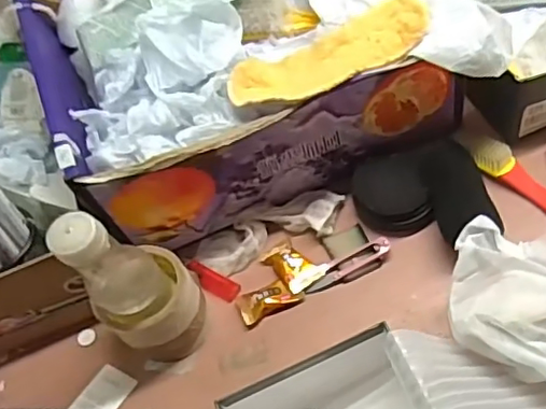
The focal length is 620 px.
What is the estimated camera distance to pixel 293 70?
0.627 meters

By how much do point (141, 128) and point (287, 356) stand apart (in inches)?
9.87

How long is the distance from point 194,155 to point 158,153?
0.120 feet

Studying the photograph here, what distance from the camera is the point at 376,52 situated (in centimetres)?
61.3

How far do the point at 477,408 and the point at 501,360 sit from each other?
6.5 cm

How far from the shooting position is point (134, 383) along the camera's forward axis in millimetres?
633

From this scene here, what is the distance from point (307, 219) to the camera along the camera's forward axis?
2.213ft

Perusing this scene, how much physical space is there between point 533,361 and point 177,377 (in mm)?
347

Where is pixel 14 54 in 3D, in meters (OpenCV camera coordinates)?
(-0.270, -0.156, 0.780)

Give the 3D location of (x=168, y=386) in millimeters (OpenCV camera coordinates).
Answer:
(-99, 182, 626)

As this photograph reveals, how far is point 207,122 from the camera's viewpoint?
622mm

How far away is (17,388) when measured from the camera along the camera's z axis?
2.183ft

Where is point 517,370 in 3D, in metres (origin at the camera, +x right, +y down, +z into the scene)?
(0.216, 0.147, 0.508)

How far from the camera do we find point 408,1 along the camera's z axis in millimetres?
617

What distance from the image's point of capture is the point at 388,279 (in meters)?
0.637

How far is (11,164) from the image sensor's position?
713 millimetres
